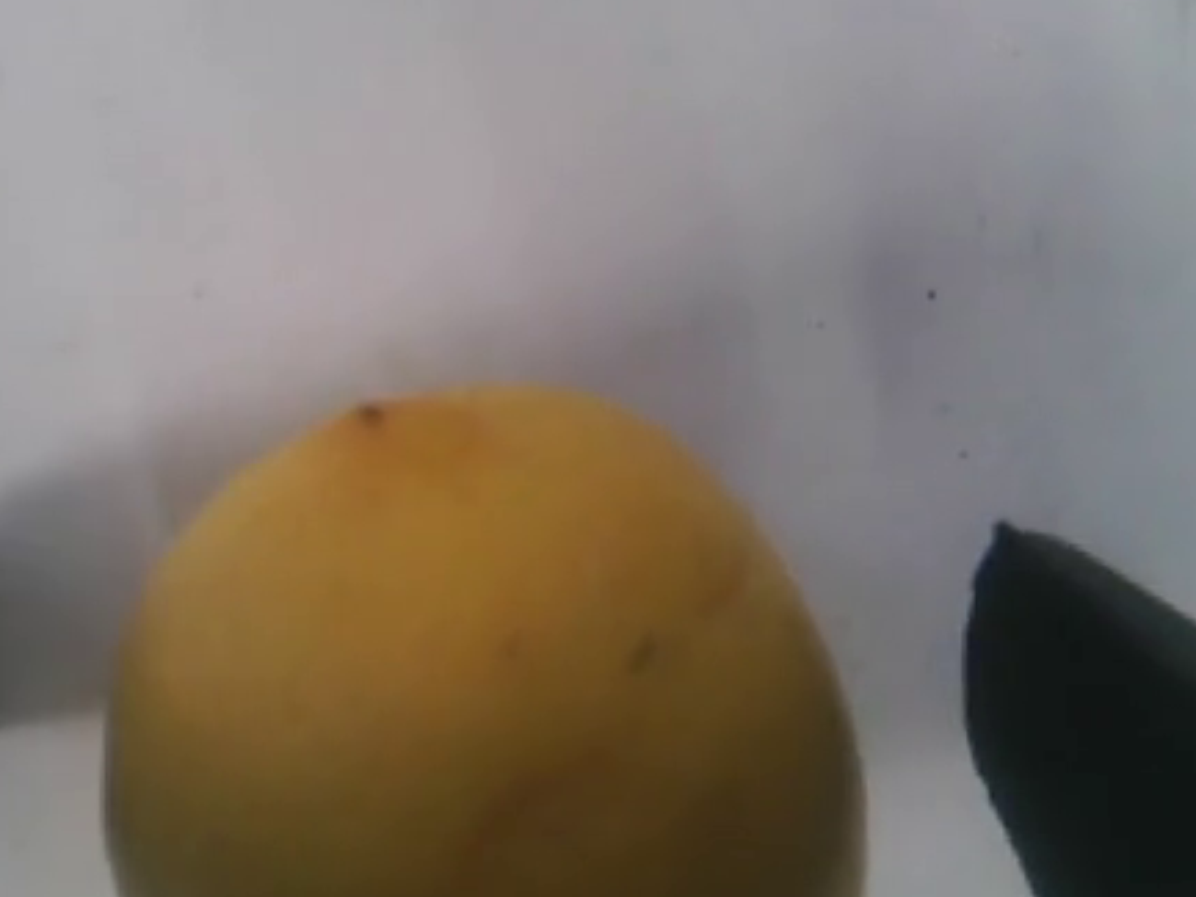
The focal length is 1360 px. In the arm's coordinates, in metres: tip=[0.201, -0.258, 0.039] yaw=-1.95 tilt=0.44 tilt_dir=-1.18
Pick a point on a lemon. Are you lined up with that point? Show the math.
Lemon: at (493, 705)
Going straight down, the gripper lands at: (464, 632)
Offset right in the image ≈ -0.011 m, ignoring height (the point only appears right of the landing spot because of the viewpoint)
Offset up in the image ≈ 0.009 m, ignoring height (the point only appears below the landing spot because of the viewpoint)
Image right, in the arm's axes = (cos(yaw), sin(yaw)) = (cos(-1.95), sin(-1.95)) = (-0.370, -0.929)
Image up, in the arm's axes = (-sin(yaw), cos(yaw)) = (0.929, -0.370)
Move = offset right × image right + offset up × image up = -0.011 × (-0.370, -0.929) + 0.009 × (0.929, -0.370) = (0.012, 0.007) m
Goal = tip + move = (0.201, -0.258) + (0.012, 0.007) = (0.213, -0.251) m
Distance to move = √(0.012² + 0.007²) = 0.014 m
Lined up (within 0.02 m)? 0.014 < 0.02, so yes
